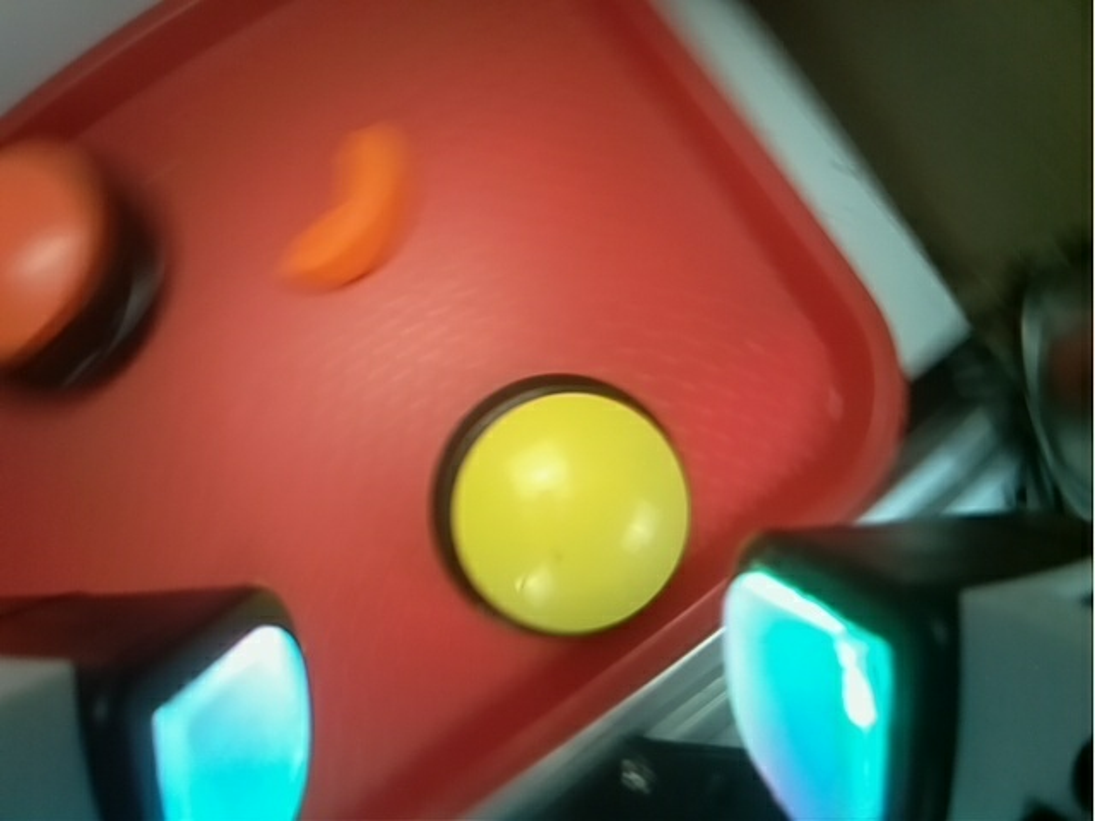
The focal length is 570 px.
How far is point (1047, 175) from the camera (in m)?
0.169
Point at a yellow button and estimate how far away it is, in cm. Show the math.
Location: (570, 510)
Edges: (435, 506), (690, 506)
Apparent size = 690 - 435 = 255 px
Real size: about 7.8 cm
Distance = focal length * real size / apparent size = 570 * 7.8 / 255 = 17.4 cm
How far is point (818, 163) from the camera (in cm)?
22.2
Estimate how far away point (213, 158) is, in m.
0.210
